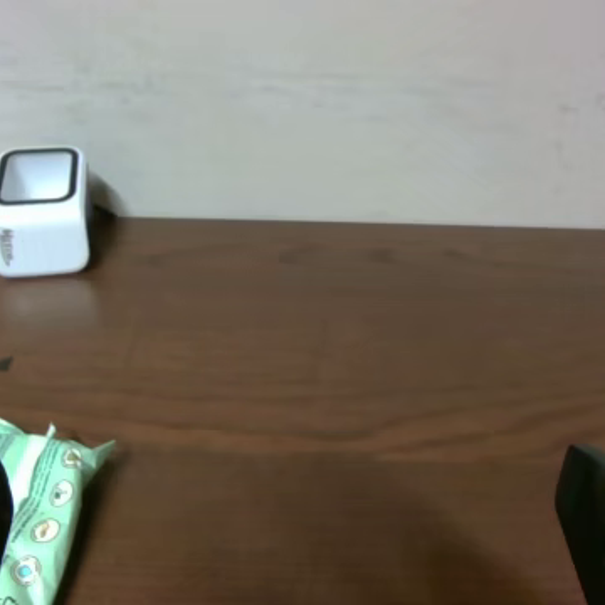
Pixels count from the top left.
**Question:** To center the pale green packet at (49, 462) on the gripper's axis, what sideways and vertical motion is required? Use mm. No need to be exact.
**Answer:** left 110 mm, down 111 mm

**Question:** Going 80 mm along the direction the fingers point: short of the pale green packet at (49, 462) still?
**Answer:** yes

